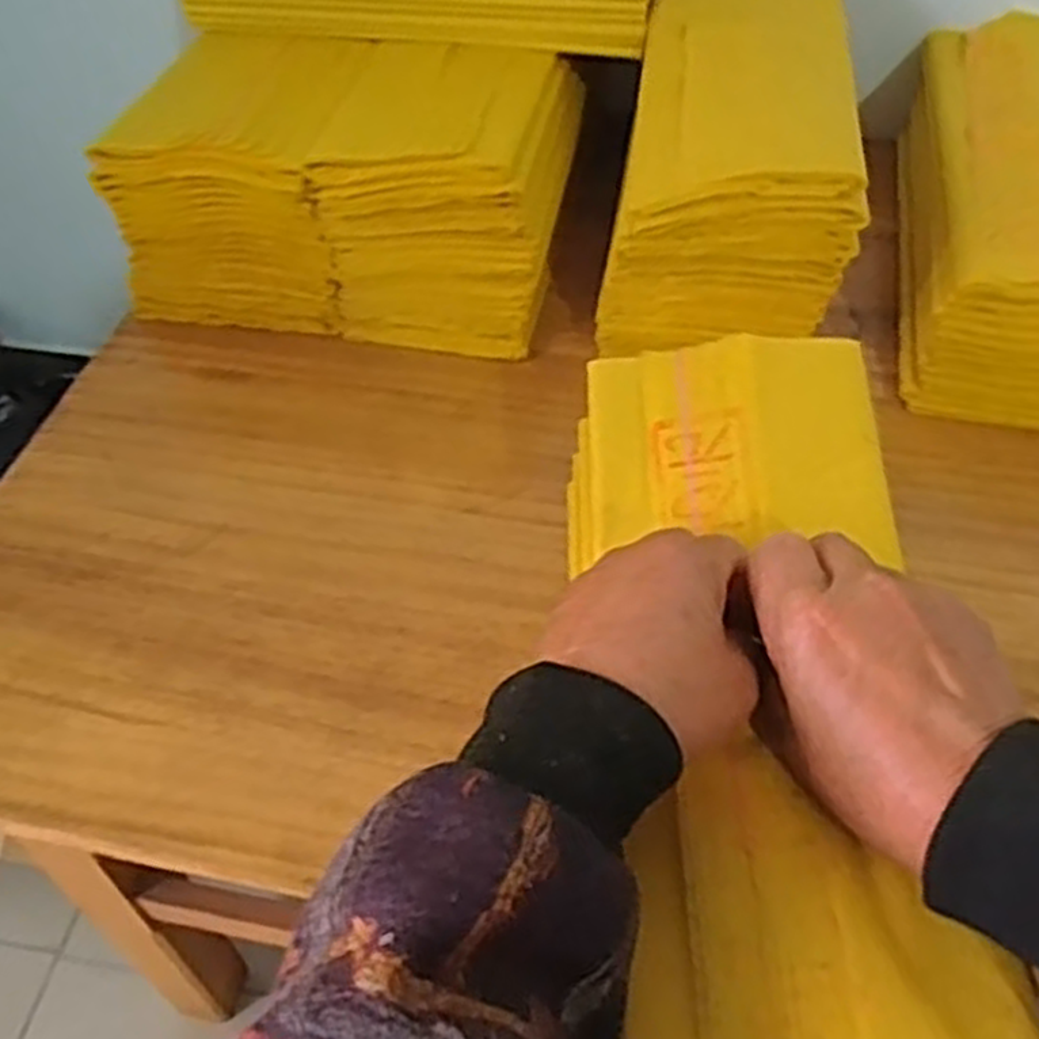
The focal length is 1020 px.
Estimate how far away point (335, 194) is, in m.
0.595
